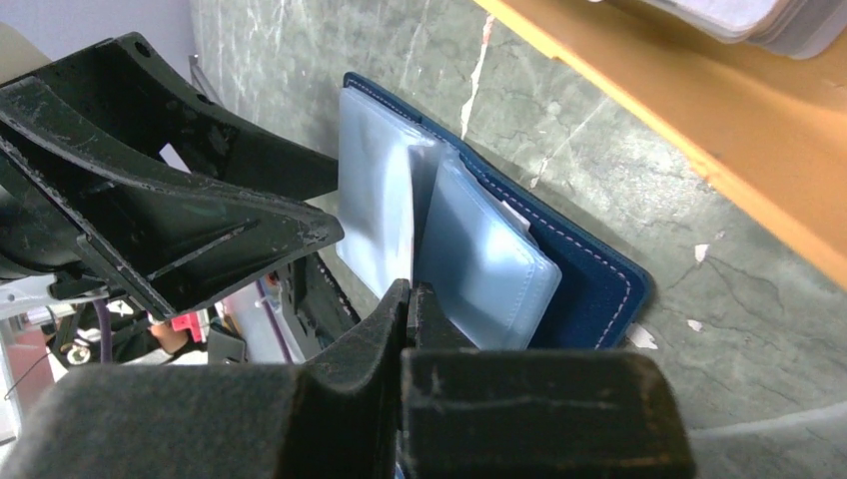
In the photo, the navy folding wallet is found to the right of the gripper.
